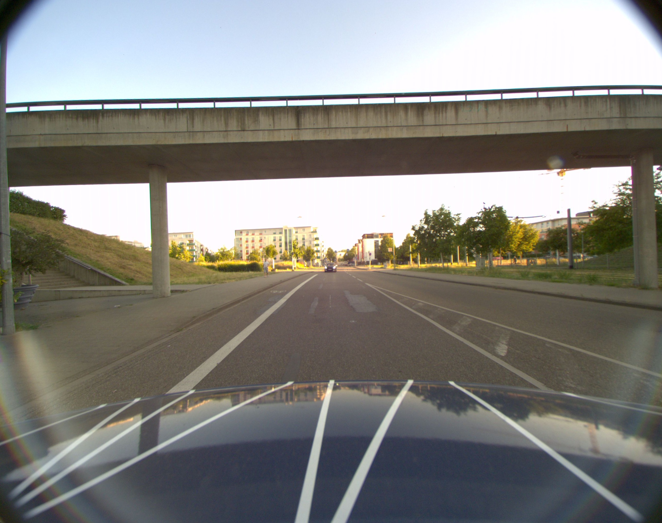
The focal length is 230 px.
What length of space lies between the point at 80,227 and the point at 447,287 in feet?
102

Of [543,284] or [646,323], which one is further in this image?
[543,284]

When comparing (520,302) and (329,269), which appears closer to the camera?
(520,302)

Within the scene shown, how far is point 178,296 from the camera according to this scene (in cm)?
1080

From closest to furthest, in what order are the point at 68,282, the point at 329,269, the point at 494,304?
the point at 494,304, the point at 68,282, the point at 329,269

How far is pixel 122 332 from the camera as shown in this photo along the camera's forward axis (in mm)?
5494

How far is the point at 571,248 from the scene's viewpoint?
23.7m

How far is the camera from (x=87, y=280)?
14.4 meters

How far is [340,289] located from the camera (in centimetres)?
1313

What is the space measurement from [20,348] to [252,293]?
23.8ft

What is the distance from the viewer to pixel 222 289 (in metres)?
13.2

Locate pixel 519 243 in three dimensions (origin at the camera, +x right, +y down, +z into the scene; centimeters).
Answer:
(3707, -413, 4614)

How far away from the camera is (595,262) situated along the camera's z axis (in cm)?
2963

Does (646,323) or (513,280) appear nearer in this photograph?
(646,323)

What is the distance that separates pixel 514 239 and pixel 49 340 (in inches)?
2198

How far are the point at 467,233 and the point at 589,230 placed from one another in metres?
13.7

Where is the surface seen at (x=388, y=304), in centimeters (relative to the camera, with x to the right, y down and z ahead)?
(214, 151, 881)

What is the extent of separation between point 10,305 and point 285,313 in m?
5.96

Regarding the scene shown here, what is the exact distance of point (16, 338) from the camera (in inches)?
199

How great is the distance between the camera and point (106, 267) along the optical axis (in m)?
15.9

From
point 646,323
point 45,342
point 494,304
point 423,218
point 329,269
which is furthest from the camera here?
point 329,269

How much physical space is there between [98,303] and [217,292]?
4499 mm

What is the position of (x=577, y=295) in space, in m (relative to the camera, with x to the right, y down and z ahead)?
(9.79, 1.25, 9.26)
